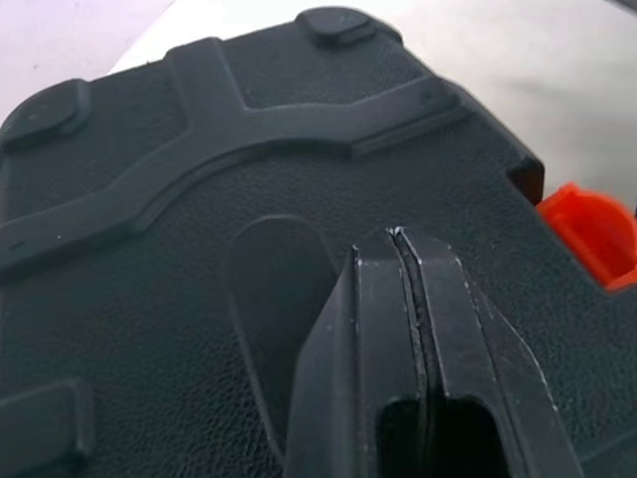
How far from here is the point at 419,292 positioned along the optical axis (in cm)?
7.2

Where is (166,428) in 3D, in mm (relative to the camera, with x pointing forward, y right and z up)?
(95, -26, -33)

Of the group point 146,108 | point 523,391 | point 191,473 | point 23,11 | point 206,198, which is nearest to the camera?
point 523,391

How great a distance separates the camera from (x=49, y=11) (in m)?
0.314

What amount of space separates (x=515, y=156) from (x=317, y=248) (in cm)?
5.0

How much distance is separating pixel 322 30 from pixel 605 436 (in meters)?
0.134

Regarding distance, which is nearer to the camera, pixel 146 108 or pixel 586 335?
pixel 586 335

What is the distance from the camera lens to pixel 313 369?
0.064m

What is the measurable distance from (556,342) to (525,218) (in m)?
0.029

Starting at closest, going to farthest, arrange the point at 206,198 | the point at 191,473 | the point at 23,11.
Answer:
the point at 191,473
the point at 206,198
the point at 23,11

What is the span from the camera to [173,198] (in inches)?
4.91

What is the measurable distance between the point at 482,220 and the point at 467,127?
0.092ft

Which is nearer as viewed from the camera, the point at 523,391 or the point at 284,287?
the point at 523,391

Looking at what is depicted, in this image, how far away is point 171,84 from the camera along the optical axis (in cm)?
16.2

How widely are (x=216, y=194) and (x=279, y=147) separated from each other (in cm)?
2.0

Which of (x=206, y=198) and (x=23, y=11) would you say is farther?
(x=23, y=11)

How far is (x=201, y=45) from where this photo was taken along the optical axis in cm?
17.3

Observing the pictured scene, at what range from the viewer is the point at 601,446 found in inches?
3.15

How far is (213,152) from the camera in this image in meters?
0.132

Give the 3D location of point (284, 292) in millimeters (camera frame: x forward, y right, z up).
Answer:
(105, -6, -10)

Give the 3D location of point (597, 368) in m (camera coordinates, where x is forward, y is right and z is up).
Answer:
(0.089, 0.047, -0.022)

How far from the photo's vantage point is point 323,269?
0.108 metres
